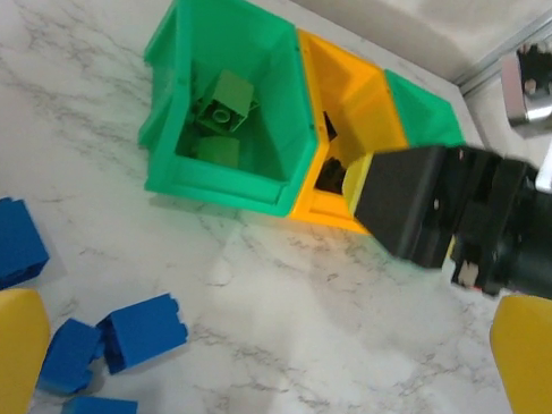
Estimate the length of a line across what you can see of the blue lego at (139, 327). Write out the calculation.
Actual size ≈ 3.2 cm
Edge pixels: (132, 305), (151, 359)
Apparent size = √((151 - 132)² + (359 - 305)²) = 57 px
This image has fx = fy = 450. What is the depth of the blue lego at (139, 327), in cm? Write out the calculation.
Depth = focal length · actual size / apparent size = 450 · 3.2 / 57 = 25.3 cm
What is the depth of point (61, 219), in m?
0.29
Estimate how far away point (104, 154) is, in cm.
32.9
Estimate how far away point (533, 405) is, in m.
0.09
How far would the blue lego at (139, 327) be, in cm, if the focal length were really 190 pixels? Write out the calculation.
Depth = focal length · actual size / apparent size = 190 · 3.2 / 57 = 10.7 cm
